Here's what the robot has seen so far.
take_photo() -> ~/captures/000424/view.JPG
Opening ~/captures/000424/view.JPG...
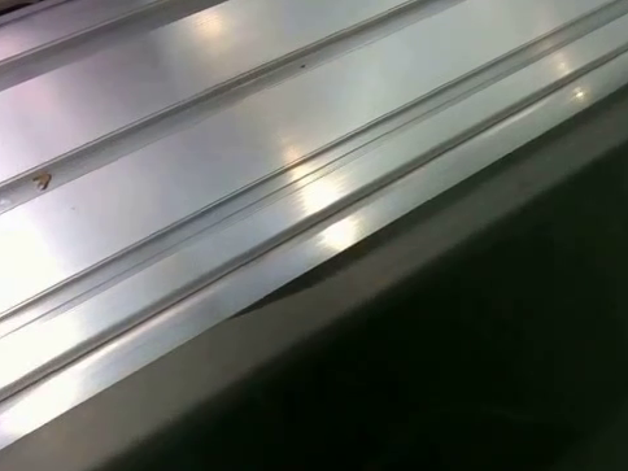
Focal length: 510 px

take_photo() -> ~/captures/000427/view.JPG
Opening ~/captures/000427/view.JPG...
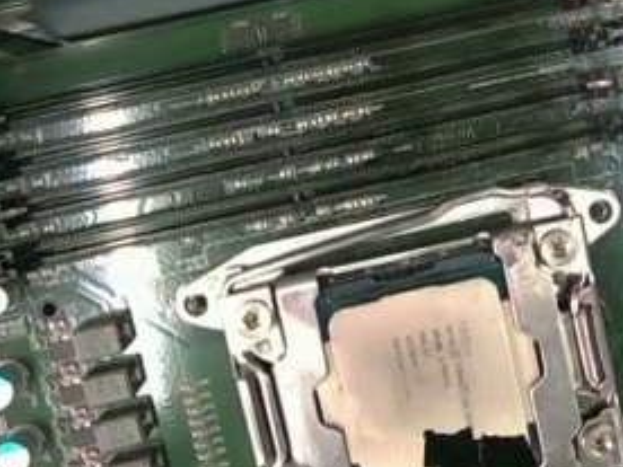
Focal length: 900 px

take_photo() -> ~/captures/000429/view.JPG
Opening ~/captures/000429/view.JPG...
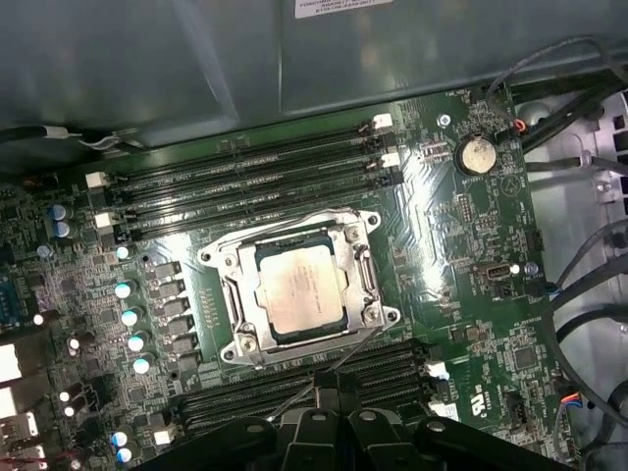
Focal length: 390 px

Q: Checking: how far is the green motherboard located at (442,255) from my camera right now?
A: Approximately 22.6cm.
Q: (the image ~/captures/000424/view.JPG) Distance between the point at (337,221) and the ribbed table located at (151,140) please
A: Approximately 7.7cm.
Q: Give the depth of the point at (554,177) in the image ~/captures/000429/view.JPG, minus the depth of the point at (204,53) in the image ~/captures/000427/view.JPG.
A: 4.5cm.
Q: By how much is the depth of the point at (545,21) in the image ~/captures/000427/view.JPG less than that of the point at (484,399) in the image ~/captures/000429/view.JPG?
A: 3.7cm.
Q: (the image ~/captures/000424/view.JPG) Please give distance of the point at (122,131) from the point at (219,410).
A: Approximately 11.7cm.
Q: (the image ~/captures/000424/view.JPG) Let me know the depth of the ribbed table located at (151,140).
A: Approximately 19.3cm.
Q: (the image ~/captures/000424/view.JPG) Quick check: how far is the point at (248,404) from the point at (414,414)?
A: Approximately 4.2cm.
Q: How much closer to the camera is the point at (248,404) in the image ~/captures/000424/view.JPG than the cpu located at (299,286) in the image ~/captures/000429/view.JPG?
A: 9.1cm.
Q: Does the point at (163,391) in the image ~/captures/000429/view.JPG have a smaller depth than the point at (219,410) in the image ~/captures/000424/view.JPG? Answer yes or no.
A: No.
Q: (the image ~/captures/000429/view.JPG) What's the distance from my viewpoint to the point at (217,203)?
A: Approximately 21.4cm.
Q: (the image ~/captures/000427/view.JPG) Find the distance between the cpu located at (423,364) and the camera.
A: Approximately 20.4cm.
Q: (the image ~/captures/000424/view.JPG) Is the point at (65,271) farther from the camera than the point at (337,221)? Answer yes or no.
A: No.
